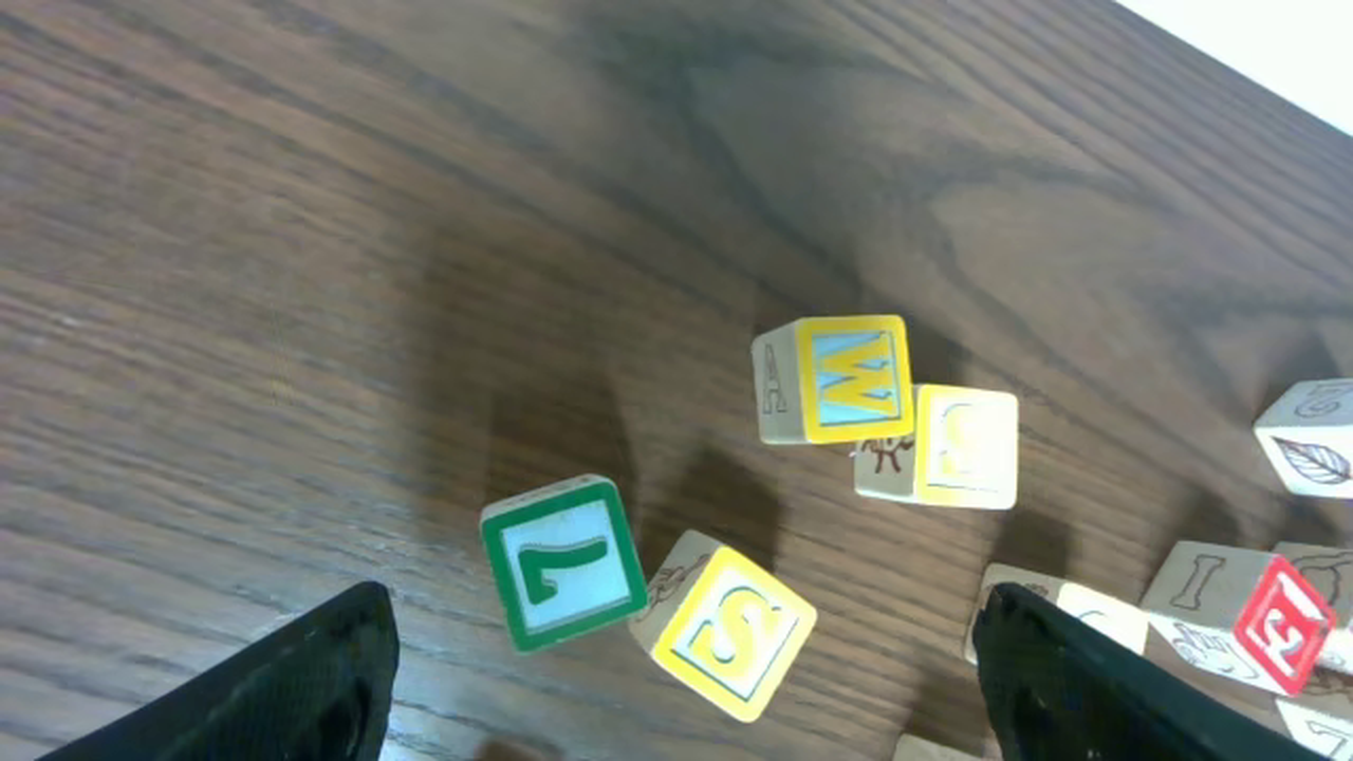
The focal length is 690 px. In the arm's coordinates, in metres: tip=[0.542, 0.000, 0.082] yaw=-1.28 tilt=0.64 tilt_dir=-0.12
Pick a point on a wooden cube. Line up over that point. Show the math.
Wooden cube: pixel (721, 626)
Where the gripper would land: (605, 569)
Offset right in the picture: about 0.026 m
Offset up in the picture: about -0.013 m
Picture right, in the arm's axes = (cos(yaw), sin(yaw)) = (cos(-1.28), sin(-1.28)) = (0.287, -0.958)
Picture up, in the arm's axes = (-sin(yaw), cos(yaw)) = (0.958, 0.287)
Move = offset right * picture right + offset up * picture up = 0.026 * (0.287, -0.958) + (-0.013) * (0.958, 0.287) = (-0.005, -0.029) m
New position = tip + move = (0.542, 0.000) + (-0.005, -0.029) = (0.537, -0.029) m
Distance to move = sqrt((-0.005)^2 + (-0.029)^2) = 0.029 m
Lined up already (within 0.02 m)? 0.029 >= 0.02, so no
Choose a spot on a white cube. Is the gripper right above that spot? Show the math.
White cube: pixel (1303, 430)
Where the gripper would land: (605, 569)
Offset right in the picture: about 0.232 m
Offset up in the picture: about 0.035 m
Picture right, in the arm's axes = (cos(yaw), sin(yaw)) = (cos(-1.28), sin(-1.28)) = (0.287, -0.958)
Picture up, in the arm's axes = (-sin(yaw), cos(yaw)) = (0.958, 0.287)
Move = offset right * picture right + offset up * picture up = 0.232 * (0.287, -0.958) + 0.035 * (0.958, 0.287) = (0.100, -0.212) m
New position = tip + move = (0.542, 0.000) + (0.100, -0.212) = (0.642, -0.212) m
Distance to move = sqrt(0.100^2 + (-0.212)^2) = 0.234 m
Lined up (within 0.02 m)? 0.234 >= 0.02, so no
